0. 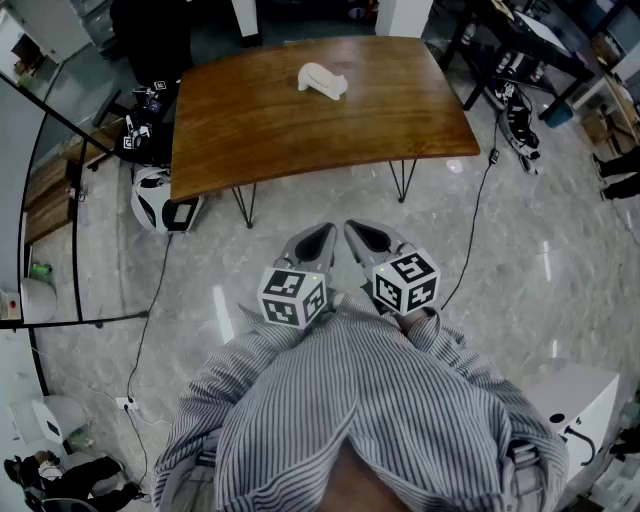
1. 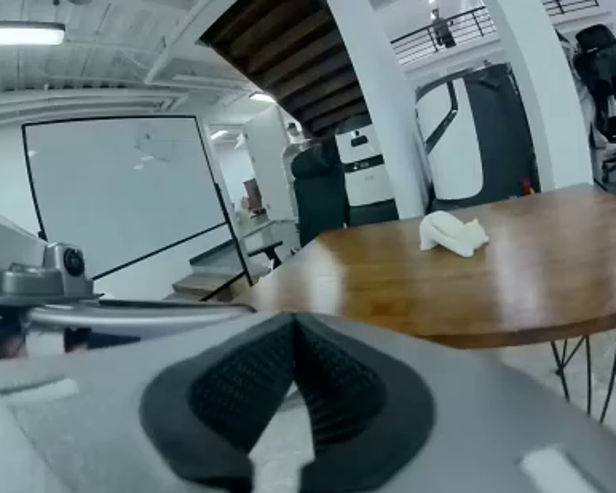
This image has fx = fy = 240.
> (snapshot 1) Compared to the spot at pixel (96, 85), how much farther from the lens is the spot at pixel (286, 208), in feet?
7.0
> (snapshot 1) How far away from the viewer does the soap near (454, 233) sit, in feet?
1.7
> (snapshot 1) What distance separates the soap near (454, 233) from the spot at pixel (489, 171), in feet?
3.9
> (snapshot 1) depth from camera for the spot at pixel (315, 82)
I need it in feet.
8.1
